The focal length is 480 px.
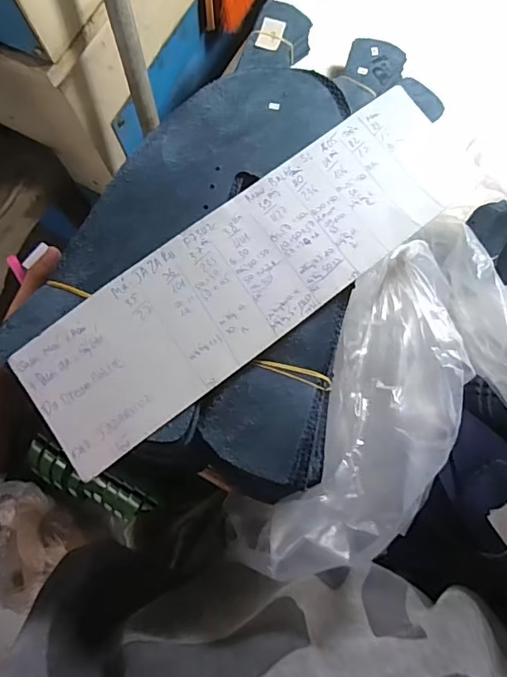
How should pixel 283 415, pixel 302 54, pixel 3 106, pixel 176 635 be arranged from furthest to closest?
1. pixel 3 106
2. pixel 302 54
3. pixel 176 635
4. pixel 283 415

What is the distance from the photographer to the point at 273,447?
0.957ft

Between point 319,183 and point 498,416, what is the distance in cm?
27.3

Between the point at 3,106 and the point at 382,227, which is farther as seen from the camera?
the point at 3,106

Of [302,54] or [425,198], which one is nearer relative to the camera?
[425,198]

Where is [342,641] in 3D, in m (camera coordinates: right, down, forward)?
(0.054, 0.181, 0.317)

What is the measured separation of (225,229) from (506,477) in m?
0.287

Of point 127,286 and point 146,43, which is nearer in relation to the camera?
point 127,286

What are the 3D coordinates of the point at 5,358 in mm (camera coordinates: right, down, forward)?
(-152, 11, 299)

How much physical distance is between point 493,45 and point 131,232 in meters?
0.656

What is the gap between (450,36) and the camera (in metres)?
0.671

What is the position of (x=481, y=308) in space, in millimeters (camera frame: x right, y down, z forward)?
(191, -27, 408)

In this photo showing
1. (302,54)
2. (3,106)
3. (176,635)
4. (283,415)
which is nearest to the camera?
(283,415)

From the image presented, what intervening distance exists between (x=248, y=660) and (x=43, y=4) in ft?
1.893

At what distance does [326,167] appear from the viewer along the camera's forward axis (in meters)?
0.319

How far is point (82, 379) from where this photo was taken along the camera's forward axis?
299mm

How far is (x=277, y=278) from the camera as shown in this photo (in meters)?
0.307

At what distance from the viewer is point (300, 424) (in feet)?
0.967

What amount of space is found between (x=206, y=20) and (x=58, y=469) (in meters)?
1.063

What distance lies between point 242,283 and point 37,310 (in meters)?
0.132

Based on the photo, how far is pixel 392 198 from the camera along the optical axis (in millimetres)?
314

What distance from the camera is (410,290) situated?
32.3cm

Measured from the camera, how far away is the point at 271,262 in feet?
1.013
